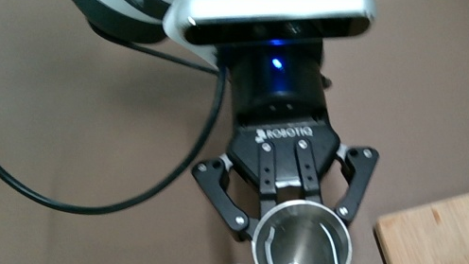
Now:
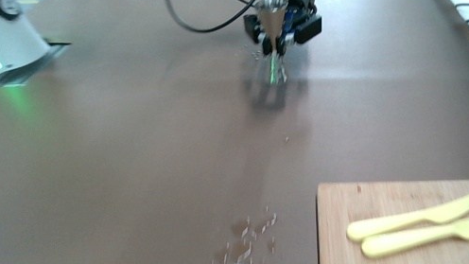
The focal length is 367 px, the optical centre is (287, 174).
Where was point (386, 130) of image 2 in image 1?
[432, 92]
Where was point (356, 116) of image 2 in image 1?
[385, 75]
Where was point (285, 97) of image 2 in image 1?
hidden
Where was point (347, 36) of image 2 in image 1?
out of view
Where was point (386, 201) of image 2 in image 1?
out of view
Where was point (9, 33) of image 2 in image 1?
out of view
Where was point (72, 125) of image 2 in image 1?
out of view
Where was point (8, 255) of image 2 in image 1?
out of view
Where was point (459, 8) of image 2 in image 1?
out of view
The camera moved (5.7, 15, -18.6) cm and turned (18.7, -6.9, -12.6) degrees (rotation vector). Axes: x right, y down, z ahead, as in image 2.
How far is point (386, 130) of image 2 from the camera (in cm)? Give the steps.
Same point in image 1: (432, 92)
Lens distortion: small
With the camera's turn undone = (432, 92) rotated by (-18.7, 6.9, 12.6) degrees = (487, 252)
Disparity in y = 252 − 130 = 122 px
Pixels from centre = 252 − 174 = 78 px
Depth = (focal length × move down − pixels from centre × move ahead) ÷ disparity = (367 × 15 − 78 × (-18.6)) ÷ 122 = (5505 − (-1450.8)) ÷ 122 = 6955.8 ÷ 122 = 57.0 cm
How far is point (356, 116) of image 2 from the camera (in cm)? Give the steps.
Same point in image 1: (385, 75)
Lens distortion: small
With the camera's turn undone = (385, 75) rotated by (-18.7, 6.9, 12.6) degrees = (438, 224)
Disparity in y = 224 − 116 = 108 px
Pixels from centre = 224 − 174 = 50 px
Depth = (focal length × move down − pixels from centre × move ahead) ÷ disparity = (367 × 15 − 50 × (-18.6)) ÷ 108 = (5505 − (-930)) ÷ 108 = 6435 ÷ 108 = 59.6 cm
